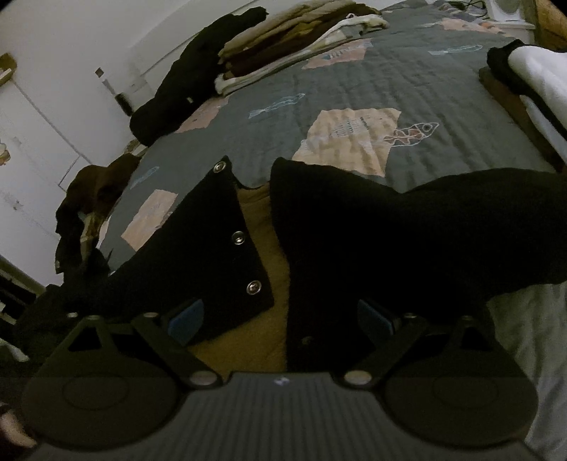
Operator: Depth ordering question: pixel column 154, row 162 in front of pixel column 462, row 80 relative to the camera? (yes/no)
Robot: No.
Operator: what is distance of pixel column 218, row 31 to the camera
No need to be exact. Don't use digits.
Robot: Eighty centimetres.
Operator: Please tell me the depth of pixel column 275, row 255 as seen from the camera. No need to be exact. Don't use digits.
Robot: Thirty-five centimetres.
Operator: Compare pixel column 78, row 112 with pixel column 296, row 186: which one is closer to the camera?
Robot: Pixel column 296, row 186.
Operator: Camera-to-pixel column 371, row 168 range? No need to be exact. Don't use digits.
Robot: Thirty-seven centimetres.
Operator: Taking depth into account, what's the distance between pixel column 296, row 186 and pixel column 275, row 255? No need to be exact. Don't use digits.
Robot: Ten centimetres.
